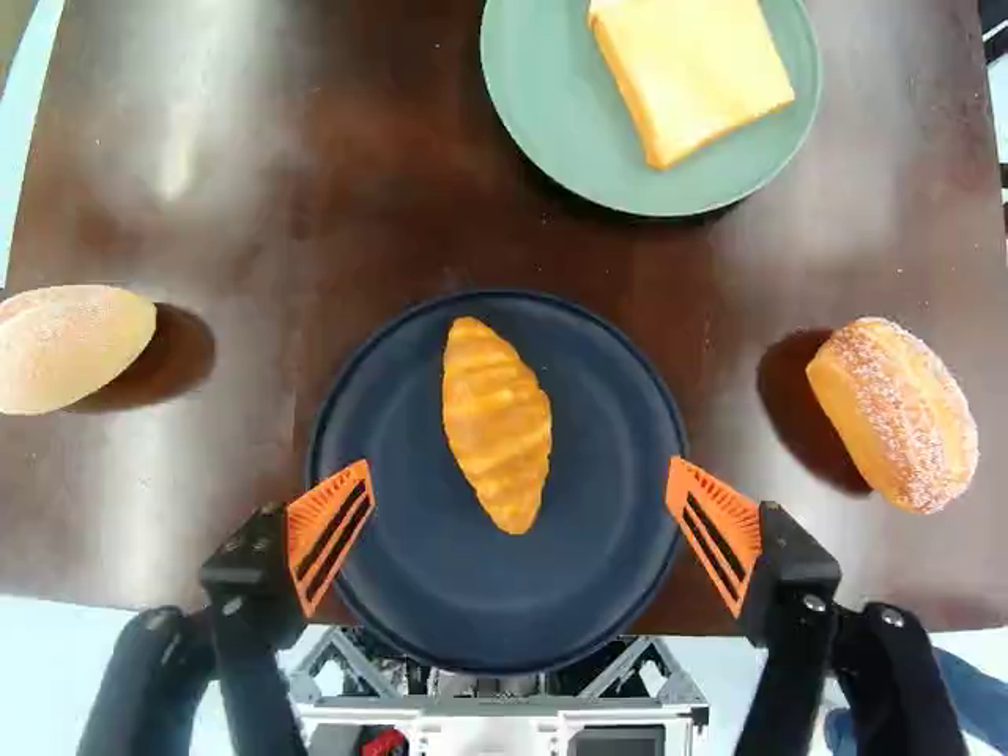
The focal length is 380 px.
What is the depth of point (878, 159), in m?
0.294
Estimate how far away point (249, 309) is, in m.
0.272
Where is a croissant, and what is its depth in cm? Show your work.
Pixel: (496, 422)
Opposite edges: (493, 331), (501, 530)
Apparent span = √((501 - 493)² + (530 - 331)²) = 199 px
True span ≈ 12.6 cm
Distance = focal length · true span / apparent span = 380 · 12.6 / 199 = 24.1 cm
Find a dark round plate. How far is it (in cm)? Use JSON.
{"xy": [500, 622], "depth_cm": 26.1}
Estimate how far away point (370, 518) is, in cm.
26.1
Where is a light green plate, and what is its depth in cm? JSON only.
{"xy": [544, 133], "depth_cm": 27.6}
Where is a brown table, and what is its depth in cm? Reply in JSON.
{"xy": [363, 205], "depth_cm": 27.9}
